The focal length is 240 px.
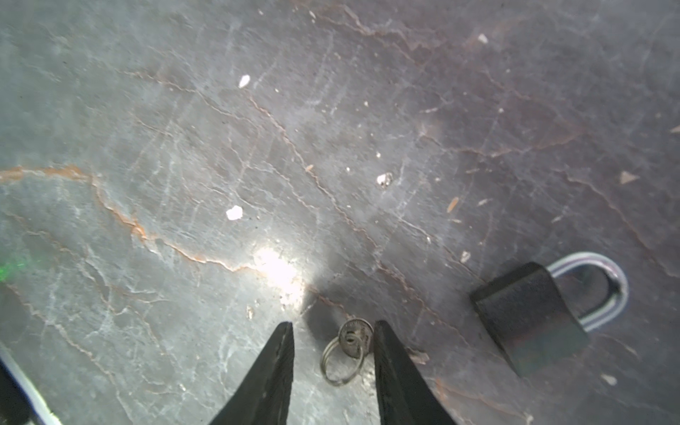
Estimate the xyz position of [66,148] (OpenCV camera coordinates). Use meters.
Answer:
(-0.146, -0.028, 0.129)

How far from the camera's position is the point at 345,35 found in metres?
0.108

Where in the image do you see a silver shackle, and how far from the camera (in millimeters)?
(588, 258), 95 millimeters

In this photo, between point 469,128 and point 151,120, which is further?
point 151,120

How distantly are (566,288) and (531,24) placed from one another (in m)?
0.103

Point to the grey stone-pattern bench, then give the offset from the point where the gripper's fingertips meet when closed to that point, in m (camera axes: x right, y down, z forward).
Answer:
(183,147), offset (-0.075, -0.077, 0.025)

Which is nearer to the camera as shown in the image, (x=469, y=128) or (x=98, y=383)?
(x=469, y=128)

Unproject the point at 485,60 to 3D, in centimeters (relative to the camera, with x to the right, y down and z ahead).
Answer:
(6.4, -5.6, 10.0)

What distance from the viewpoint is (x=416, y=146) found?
0.105 meters

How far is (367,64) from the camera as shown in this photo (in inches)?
4.21

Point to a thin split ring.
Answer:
(340,383)

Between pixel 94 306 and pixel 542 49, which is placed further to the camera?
pixel 94 306

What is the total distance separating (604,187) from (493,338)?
72mm

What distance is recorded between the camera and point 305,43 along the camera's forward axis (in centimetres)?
11.1

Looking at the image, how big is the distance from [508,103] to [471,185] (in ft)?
0.114

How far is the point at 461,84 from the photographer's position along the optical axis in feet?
0.334

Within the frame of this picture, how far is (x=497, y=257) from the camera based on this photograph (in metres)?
0.101

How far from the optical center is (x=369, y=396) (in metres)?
0.109

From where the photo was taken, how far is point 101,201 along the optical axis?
0.127 m

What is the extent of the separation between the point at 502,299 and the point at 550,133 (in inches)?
2.61
